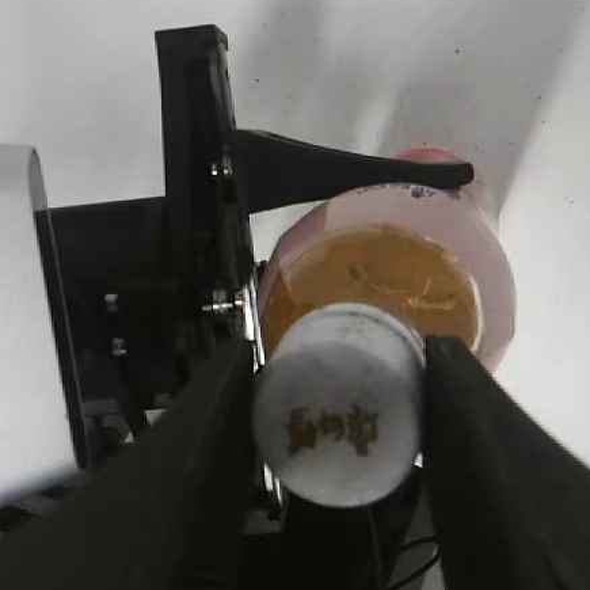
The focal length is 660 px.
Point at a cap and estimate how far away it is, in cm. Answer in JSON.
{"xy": [339, 415], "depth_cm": 9.9}
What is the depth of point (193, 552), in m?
0.07
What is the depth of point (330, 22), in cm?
30.2
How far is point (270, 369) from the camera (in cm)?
9.9
